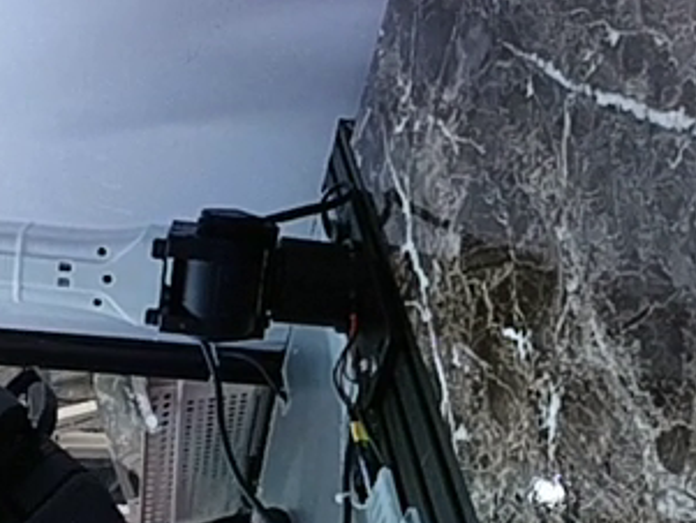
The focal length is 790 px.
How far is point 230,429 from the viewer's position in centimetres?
97.6

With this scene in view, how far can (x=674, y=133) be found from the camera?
247 mm

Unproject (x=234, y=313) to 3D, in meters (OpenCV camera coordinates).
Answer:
(-0.076, 0.034, 0.531)

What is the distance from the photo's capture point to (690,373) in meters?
0.224

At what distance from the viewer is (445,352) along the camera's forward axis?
0.423 m

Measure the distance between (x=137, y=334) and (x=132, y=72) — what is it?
11.78 inches

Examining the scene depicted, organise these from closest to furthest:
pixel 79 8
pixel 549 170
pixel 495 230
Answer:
1. pixel 549 170
2. pixel 495 230
3. pixel 79 8

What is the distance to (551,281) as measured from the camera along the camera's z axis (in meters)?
0.318

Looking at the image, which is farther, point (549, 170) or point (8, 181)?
point (8, 181)

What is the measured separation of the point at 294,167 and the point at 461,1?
1.063ft

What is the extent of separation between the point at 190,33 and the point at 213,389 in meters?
0.434

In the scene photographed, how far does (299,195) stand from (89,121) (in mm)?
216

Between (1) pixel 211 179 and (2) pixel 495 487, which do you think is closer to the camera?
(2) pixel 495 487

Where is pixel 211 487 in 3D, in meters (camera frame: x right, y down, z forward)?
(-0.190, 0.304, 1.044)

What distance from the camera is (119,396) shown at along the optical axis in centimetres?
91.5

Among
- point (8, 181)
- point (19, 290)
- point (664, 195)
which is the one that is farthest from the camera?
point (8, 181)

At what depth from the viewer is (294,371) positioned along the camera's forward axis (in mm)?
810

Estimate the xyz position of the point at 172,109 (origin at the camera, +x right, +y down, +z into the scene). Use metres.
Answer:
(-0.160, -0.139, 0.706)

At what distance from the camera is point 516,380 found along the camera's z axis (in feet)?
1.108

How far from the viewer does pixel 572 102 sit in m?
0.318

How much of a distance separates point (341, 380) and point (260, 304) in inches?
3.60

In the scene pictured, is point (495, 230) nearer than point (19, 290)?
Yes

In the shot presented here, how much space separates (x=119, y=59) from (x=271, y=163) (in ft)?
0.579
